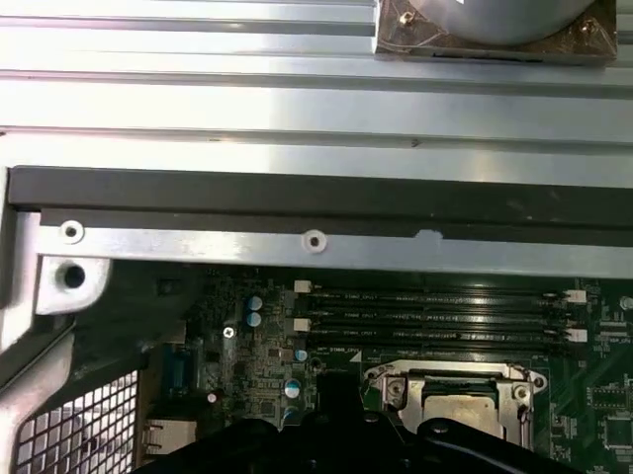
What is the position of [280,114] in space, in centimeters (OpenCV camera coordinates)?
(-2.2, -8.5, 26.1)

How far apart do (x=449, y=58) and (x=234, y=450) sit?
0.267 m

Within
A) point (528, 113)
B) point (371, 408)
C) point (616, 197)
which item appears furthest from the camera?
point (528, 113)

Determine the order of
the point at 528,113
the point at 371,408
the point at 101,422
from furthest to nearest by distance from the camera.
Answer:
1. the point at 528,113
2. the point at 371,408
3. the point at 101,422

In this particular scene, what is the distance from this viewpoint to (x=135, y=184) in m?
0.080

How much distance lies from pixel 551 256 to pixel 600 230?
12mm

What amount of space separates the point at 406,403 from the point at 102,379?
0.150 meters

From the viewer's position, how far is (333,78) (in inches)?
10.38

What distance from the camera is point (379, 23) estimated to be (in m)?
0.257

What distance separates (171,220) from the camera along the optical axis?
80 millimetres

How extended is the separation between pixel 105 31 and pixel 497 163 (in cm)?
28.0

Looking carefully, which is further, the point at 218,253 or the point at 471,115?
the point at 471,115

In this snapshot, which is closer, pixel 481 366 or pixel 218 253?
pixel 218 253

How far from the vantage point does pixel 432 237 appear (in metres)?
0.079

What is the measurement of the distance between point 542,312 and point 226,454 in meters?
0.195

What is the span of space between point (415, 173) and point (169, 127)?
0.166 meters

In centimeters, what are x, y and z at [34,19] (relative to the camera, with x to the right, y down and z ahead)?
(-19.0, -15.1, 26.3)

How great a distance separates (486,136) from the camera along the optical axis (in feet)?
0.847

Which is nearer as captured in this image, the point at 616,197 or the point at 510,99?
the point at 616,197

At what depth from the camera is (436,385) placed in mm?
216

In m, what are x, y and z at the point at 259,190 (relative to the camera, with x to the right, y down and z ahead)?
(-0.011, -0.010, 0.080)

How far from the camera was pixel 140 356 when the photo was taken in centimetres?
18.6

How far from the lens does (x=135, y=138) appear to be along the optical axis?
0.259 metres
